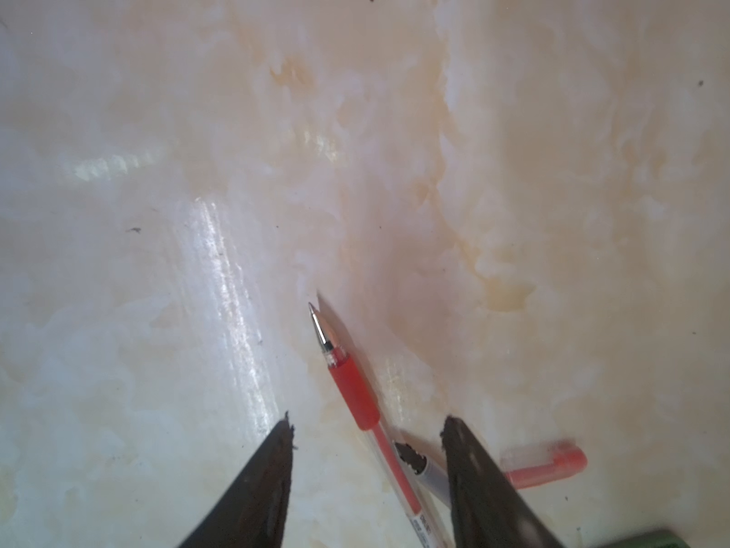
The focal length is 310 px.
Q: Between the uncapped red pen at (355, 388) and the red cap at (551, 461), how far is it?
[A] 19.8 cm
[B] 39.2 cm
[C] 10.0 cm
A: C
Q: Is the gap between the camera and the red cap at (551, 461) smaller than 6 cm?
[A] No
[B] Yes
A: A
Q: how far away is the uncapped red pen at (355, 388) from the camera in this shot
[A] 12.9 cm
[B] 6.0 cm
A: A
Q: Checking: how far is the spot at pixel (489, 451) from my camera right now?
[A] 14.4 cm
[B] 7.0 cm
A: A
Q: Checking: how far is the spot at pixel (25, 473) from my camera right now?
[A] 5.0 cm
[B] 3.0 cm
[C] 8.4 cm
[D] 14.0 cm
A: D
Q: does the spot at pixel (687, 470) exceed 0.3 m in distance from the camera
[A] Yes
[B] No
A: B
